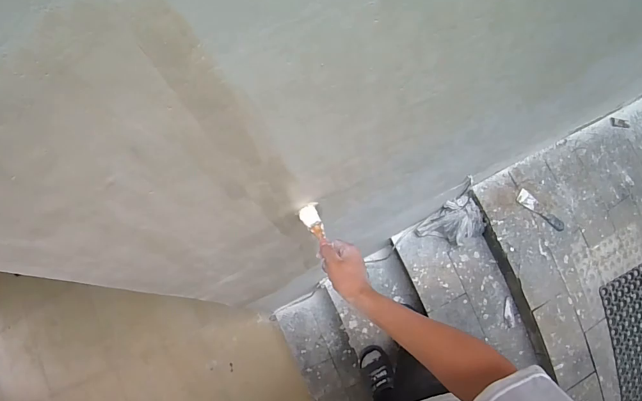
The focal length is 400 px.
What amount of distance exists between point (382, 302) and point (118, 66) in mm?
429

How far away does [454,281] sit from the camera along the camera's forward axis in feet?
4.35

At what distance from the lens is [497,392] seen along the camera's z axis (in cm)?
30.6

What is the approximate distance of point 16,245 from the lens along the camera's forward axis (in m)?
0.35

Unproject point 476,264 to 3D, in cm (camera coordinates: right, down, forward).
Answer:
(56.1, 20.5, 132.2)

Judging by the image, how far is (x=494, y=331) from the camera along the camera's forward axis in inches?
49.31

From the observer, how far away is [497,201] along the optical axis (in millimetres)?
1244

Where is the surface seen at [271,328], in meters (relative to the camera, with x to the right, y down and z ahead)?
(-0.235, 0.615, 1.817)

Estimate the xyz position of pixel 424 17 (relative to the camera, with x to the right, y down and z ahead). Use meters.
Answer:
(0.110, -0.189, 0.363)

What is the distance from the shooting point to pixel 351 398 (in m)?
1.56

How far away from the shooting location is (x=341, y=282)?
1.865ft

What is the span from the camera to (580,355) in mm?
1076

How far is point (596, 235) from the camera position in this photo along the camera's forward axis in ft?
3.87

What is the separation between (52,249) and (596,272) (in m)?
1.51
